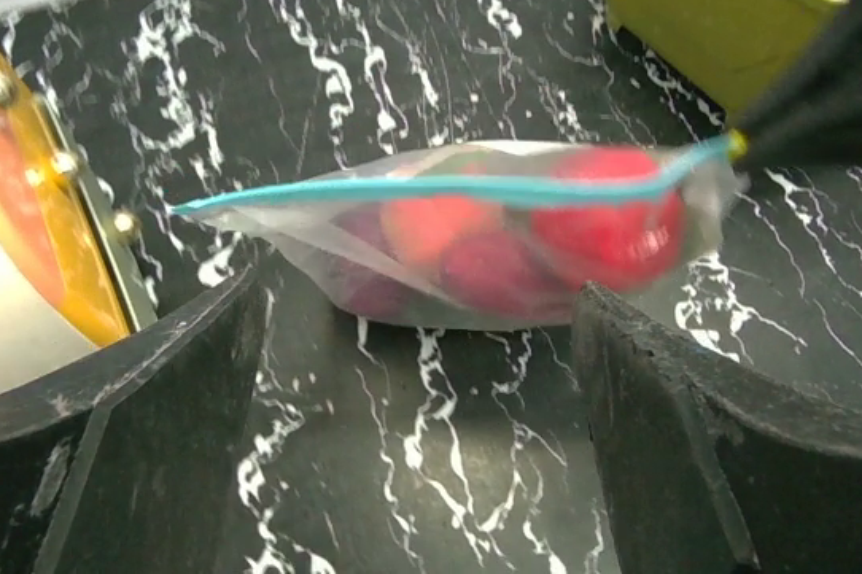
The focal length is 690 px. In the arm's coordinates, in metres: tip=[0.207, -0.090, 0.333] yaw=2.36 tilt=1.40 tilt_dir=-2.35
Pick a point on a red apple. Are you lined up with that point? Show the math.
Red apple: at (498, 280)
Where the gripper would land if it went straight down: (420, 491)
Error right in the image ≈ 0.036 m
Error up in the image ≈ 0.071 m
Image right, in the arm's axes = (cos(yaw), sin(yaw)) = (cos(2.36), sin(2.36)) = (-0.710, 0.704)
Image up, in the arm's axes = (-sin(yaw), cos(yaw)) = (-0.704, -0.710)
Move = error right × image right + error up × image up = 0.036 × (-0.710, 0.704) + 0.071 × (-0.704, -0.710) = (-0.076, -0.025) m
New position = tip + move = (0.207, -0.090) + (-0.076, -0.025) = (0.131, -0.115) m
Length of the move = √((-0.076)² + (-0.025)²) = 0.080 m
Lined up (within 0.02 m)? 0.080 ≥ 0.02, so no
